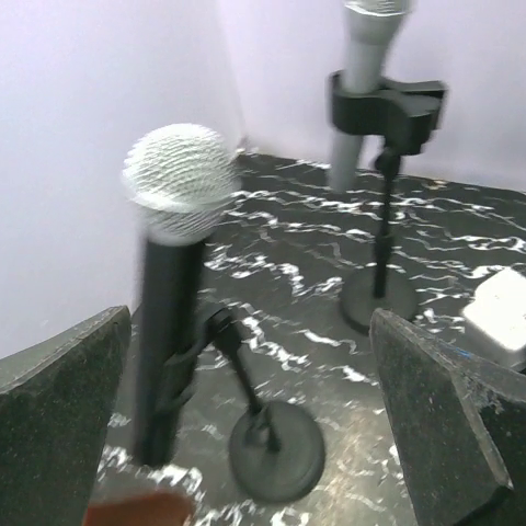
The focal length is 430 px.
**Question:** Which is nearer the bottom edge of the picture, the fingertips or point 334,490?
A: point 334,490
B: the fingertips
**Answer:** A

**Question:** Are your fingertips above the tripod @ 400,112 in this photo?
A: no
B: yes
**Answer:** A

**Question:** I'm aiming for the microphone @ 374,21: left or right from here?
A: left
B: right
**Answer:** B

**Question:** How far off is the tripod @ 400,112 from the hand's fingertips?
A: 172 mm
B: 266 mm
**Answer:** B

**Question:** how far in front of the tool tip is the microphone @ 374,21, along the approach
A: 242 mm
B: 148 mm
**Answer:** A

